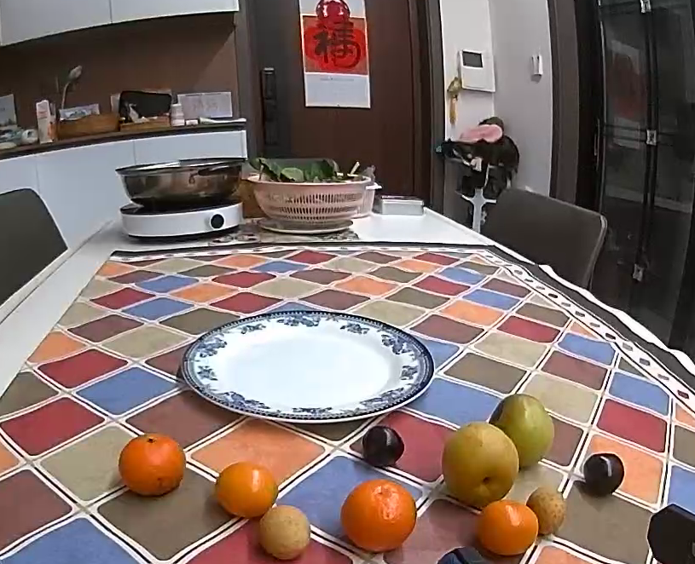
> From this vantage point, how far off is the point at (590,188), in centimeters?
From the viewpoint of this photo, the point at (590,188) is 203.3 centimeters away.
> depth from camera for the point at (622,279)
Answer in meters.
In this image, the depth of the point at (622,279) is roughly 1.892 meters.
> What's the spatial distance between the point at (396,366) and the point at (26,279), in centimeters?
The estimated distance from the point at (26,279) to the point at (396,366) is 85.7 centimeters.
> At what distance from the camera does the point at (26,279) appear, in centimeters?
The z-distance from the camera to the point at (26,279) is 94.5 centimeters.
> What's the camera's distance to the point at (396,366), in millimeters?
The point at (396,366) is at a depth of 458 millimeters.
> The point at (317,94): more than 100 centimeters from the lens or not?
Yes
